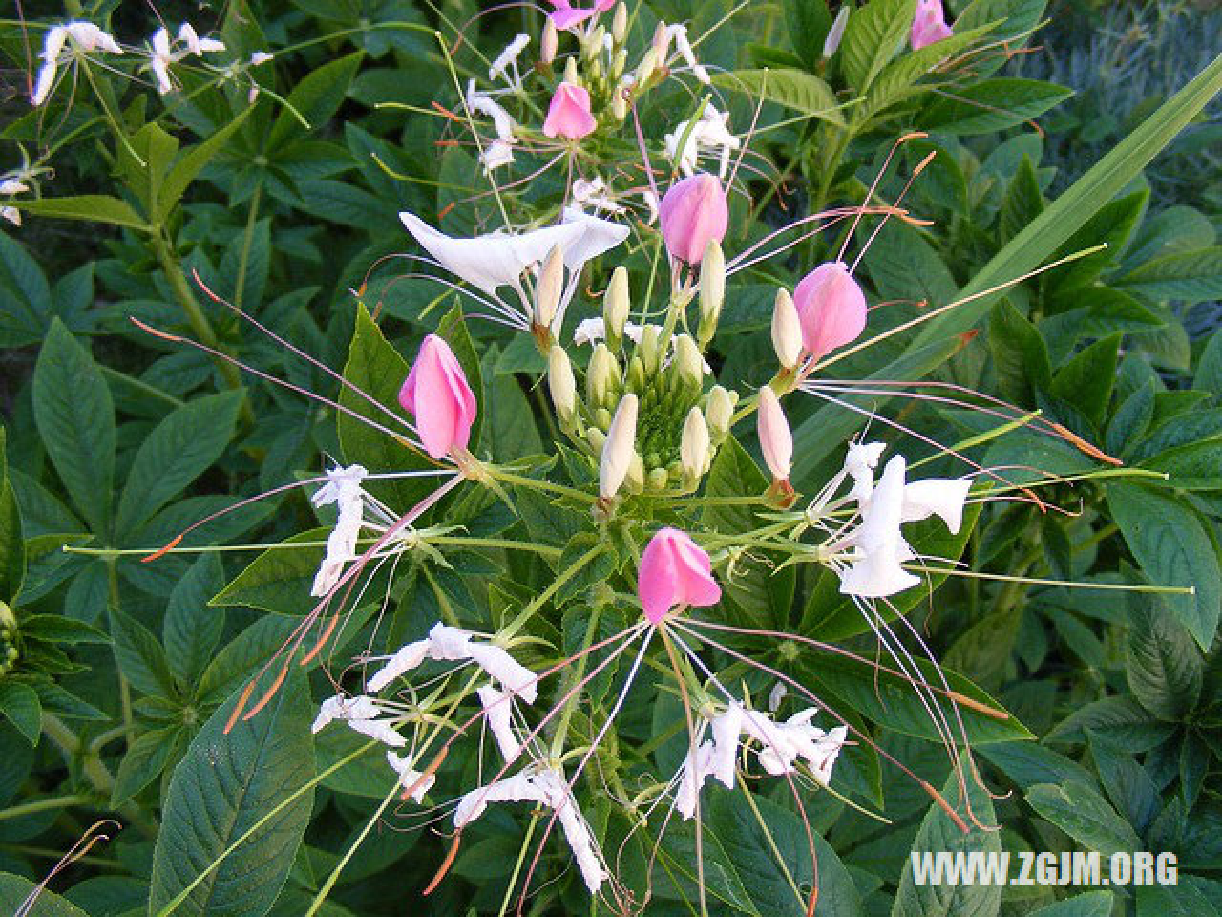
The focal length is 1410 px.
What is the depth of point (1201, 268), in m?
0.44
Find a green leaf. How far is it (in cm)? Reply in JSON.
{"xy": [904, 698], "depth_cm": 30.8}
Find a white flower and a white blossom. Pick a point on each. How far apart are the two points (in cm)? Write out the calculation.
White flower: at (518, 256), depth ≈ 27.1 cm
White blossom: at (459, 652), depth ≈ 26.0 cm
Difference across the image ≈ 7.5 cm
Depth difference = 27.1 − 26.0 = 1.1 cm
Distance = √(difference across the image² + depth difference²) = √(7.5² + 1.1²) = 7.6 cm
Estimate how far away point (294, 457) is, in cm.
46.1
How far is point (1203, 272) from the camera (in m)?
0.44
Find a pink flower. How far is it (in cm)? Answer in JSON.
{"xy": [440, 398], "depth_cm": 26.0}
